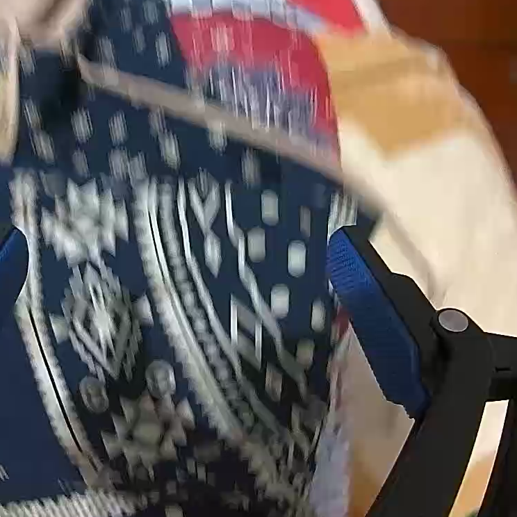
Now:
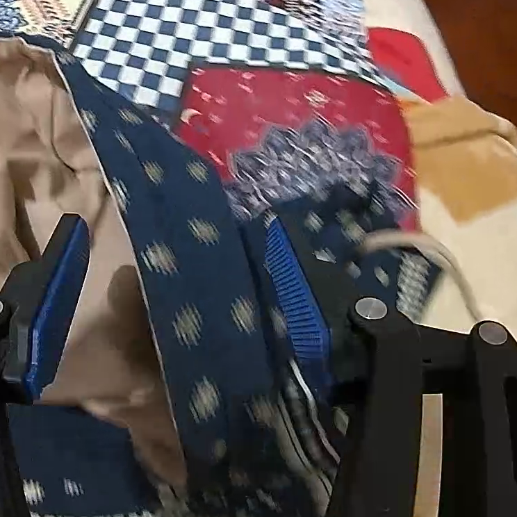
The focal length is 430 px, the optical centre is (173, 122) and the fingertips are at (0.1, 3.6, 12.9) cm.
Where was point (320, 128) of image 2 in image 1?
[230, 70]
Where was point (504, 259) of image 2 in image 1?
[443, 199]
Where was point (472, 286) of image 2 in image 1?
[410, 230]
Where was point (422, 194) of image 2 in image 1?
[343, 132]
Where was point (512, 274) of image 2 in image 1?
[454, 214]
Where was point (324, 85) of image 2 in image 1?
[234, 26]
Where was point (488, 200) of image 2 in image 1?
[420, 137]
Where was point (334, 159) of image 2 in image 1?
[246, 100]
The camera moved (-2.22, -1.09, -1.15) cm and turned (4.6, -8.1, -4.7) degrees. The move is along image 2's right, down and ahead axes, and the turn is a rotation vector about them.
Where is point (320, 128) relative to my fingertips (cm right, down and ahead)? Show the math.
In image 1: (230, 70)
Lens distortion: too large to triangulate
Estimated depth ≈ 26.9 cm
Right of the camera ≈ 9.6 cm
Down from the camera ≈ 0.4 cm
From the fingertips = (right, down, depth) - fingertips = (9.6, 0.4, 26.9) - (0.1, 3.6, 12.9) = (9.5, -3.2, 14.0) cm
Between the fingers? no
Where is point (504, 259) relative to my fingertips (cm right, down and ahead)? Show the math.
In image 1: (443, 199)
Lens distortion: too large to triangulate
Estimated depth ≈ 19.2 cm
Right of the camera ≈ 20.0 cm
Down from the camera ≈ 8.3 cm
From the fingertips = (right, down, depth) - fingertips = (20.0, 8.3, 19.2) - (0.1, 3.6, 12.9) = (19.9, 4.7, 6.3) cm
Between the fingers? no
